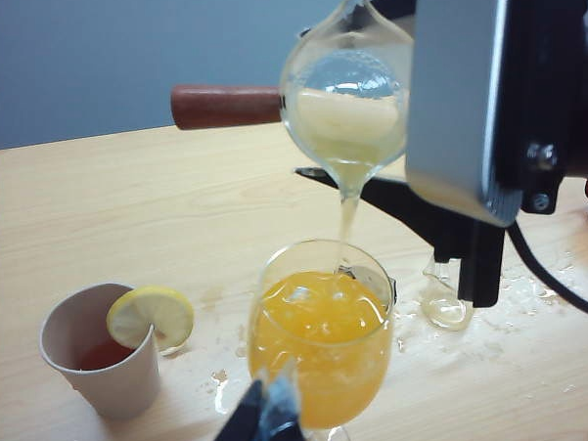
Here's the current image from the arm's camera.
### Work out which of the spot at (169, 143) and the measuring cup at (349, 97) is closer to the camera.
The measuring cup at (349, 97)

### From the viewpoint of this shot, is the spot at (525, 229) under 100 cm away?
Yes

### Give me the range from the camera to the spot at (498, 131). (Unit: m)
About 0.10 m

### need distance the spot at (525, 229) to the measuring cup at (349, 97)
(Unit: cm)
About 45 cm

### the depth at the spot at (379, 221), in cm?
About 54 cm

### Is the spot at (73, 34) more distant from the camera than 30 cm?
Yes

